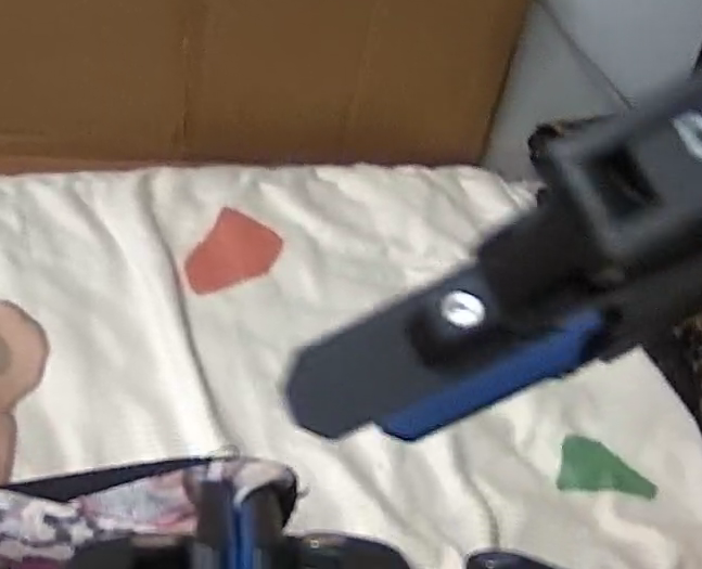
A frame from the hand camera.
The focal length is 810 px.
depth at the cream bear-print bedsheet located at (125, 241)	17.8 inches.
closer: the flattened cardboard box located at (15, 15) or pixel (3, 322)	Pixel (3, 322).
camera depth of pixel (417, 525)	13.1 inches.
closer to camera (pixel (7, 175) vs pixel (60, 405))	Pixel (60, 405).
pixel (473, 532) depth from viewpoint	13.2 inches.
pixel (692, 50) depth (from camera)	25.4 inches.
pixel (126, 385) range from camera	14.2 inches.
